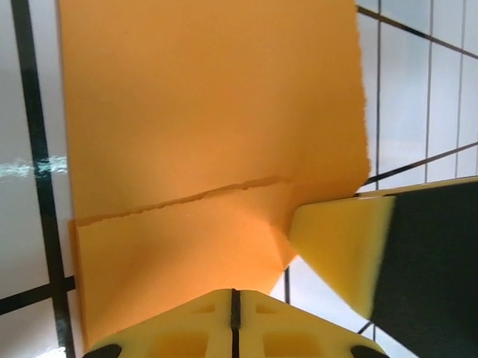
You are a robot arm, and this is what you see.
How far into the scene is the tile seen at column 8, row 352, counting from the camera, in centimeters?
about 8.6 centimeters
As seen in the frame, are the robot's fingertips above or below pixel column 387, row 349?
above
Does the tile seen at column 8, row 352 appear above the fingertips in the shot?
no
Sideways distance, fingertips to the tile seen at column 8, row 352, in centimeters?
left 5.7 centimeters
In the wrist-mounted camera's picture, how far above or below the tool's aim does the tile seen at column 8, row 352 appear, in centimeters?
down 0.5 centimeters
